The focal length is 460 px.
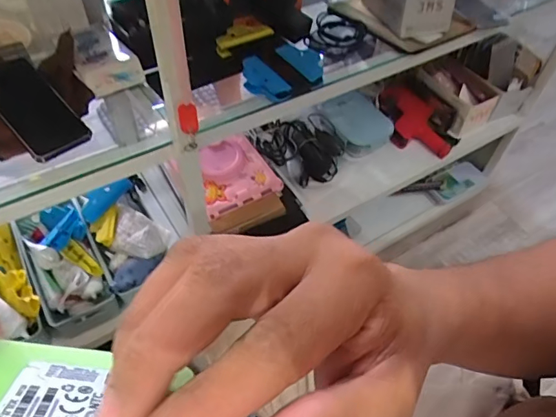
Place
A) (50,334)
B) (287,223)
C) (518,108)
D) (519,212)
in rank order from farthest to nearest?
1. (519,212)
2. (518,108)
3. (287,223)
4. (50,334)

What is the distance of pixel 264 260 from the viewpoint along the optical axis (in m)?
0.149

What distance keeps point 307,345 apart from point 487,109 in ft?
3.610

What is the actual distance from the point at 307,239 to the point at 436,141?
3.187ft

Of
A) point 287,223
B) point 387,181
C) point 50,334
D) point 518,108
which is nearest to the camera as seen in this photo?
point 50,334

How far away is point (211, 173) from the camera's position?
0.896 meters

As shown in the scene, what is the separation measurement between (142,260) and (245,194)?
23.2 centimetres

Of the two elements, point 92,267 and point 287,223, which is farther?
point 287,223

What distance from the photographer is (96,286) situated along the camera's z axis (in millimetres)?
760

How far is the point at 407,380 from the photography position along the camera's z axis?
0.534 feet

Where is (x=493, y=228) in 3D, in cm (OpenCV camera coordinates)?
(63.1, 6.0, 132.9)

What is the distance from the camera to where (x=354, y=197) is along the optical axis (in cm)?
97.8

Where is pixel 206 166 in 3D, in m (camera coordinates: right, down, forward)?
(-0.138, -0.082, 0.900)

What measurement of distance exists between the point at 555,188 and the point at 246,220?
1.072 meters

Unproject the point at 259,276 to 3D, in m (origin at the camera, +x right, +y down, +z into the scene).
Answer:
(-0.006, 0.021, 0.145)

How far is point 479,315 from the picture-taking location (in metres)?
0.243

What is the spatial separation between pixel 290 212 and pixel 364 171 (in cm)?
21.2

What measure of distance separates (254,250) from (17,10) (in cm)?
70.6

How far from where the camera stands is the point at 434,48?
827 millimetres

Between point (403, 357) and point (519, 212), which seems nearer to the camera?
point (403, 357)

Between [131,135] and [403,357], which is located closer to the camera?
[403,357]

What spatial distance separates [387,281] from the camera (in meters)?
0.166

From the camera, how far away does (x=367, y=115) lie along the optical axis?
1.067 m
